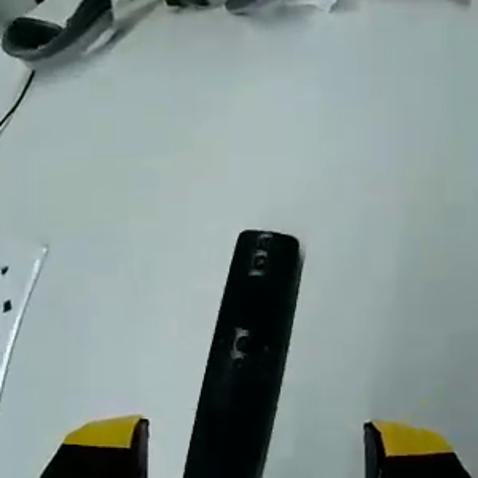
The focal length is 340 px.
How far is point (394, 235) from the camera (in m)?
0.20
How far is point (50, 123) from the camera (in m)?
0.29
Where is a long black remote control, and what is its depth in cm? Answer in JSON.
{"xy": [233, 426], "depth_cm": 15.6}
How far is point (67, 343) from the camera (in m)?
0.19
